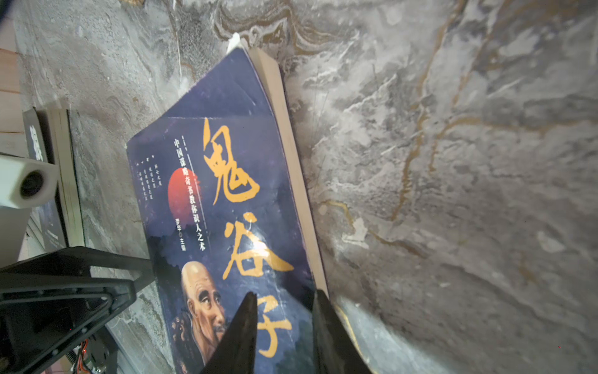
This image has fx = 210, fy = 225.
Please report the distance between the lens and the point at (350,180). Reply in plain English.
Seen from the camera, the point at (350,180) lies at a depth of 9.8 centimetres.

Which lies at a shorter distance from the camera: the point at (170,214) or the point at (309,192)? Reply in plain English.
Looking at the point at (170,214) and the point at (309,192), what sits nearer the lens is the point at (309,192).

Say the depth of the point at (300,349). Reply in plain English.
By my estimate, the point at (300,349) is 10.4 centimetres from the camera.

Tell me the distance between the camera and the point at (246,152). Reply in plain English.
Looking through the camera, the point at (246,152) is about 10.4 centimetres away.

How far is the point at (363,228) from where the picture was taken? Reply in plain English.
The depth of the point at (363,228) is 9.8 centimetres.

